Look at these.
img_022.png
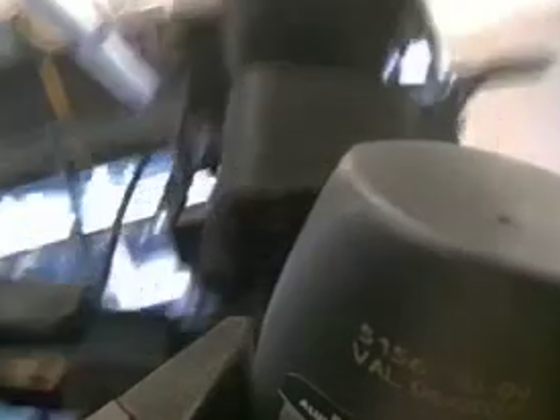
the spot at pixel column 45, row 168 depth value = 406 cm
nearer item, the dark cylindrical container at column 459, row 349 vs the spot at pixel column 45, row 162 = the dark cylindrical container at column 459, row 349
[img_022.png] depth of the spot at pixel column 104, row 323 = 18 cm
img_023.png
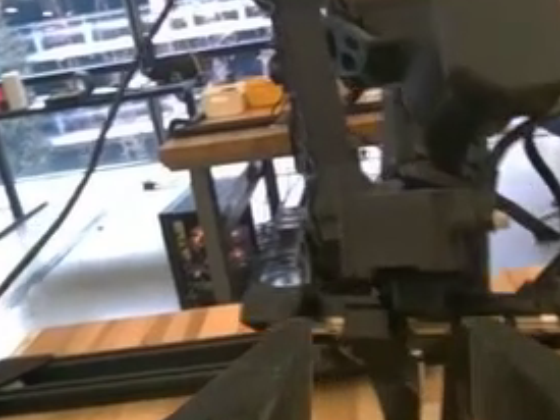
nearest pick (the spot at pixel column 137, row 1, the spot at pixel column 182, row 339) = the spot at pixel column 182, row 339
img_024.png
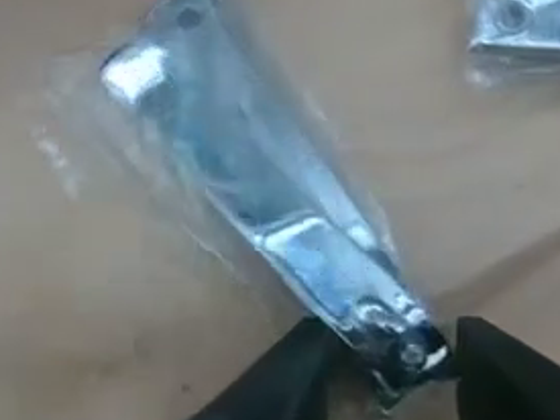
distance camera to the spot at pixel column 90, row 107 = 12 cm
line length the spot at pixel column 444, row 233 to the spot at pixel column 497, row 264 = 1 cm
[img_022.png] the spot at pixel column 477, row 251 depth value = 6 cm
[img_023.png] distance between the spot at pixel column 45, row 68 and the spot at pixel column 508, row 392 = 482 cm
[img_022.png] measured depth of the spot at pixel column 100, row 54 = 329 cm
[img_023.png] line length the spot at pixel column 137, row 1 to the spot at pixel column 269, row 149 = 291 cm
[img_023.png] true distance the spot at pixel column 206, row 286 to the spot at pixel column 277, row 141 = 87 cm
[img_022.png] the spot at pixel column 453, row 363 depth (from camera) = 6 cm
